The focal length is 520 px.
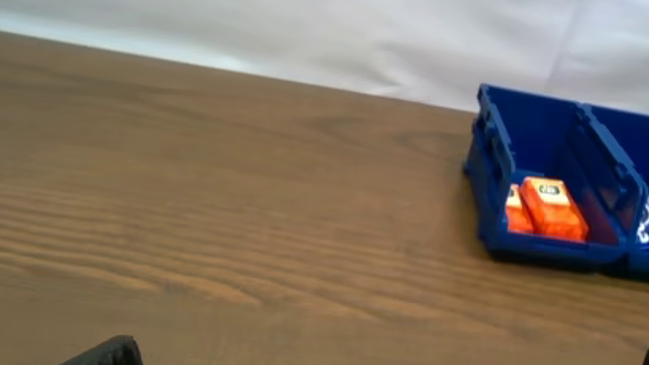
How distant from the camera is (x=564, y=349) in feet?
1.012

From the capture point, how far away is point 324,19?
0.553m

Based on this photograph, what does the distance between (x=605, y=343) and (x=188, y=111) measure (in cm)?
40.4

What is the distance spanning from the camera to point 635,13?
50.8cm

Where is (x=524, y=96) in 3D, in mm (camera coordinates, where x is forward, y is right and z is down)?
(446, 180, -78)

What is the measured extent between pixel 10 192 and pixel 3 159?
46mm

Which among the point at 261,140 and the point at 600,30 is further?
the point at 600,30

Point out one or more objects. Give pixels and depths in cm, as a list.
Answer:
- tray (484, 169): 40.9 cm

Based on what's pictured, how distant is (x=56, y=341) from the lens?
0.281 m

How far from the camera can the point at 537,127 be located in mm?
459

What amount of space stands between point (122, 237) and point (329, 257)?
0.136 metres

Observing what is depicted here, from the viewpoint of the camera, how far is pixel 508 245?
1.171 feet

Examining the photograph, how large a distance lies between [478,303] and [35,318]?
261 mm

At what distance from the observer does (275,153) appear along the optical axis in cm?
46.5

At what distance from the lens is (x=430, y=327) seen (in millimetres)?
313

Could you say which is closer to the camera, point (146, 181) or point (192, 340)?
point (192, 340)

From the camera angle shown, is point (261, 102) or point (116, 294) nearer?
point (116, 294)

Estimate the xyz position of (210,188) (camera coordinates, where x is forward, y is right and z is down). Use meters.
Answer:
(0.409, -0.087, 0.004)
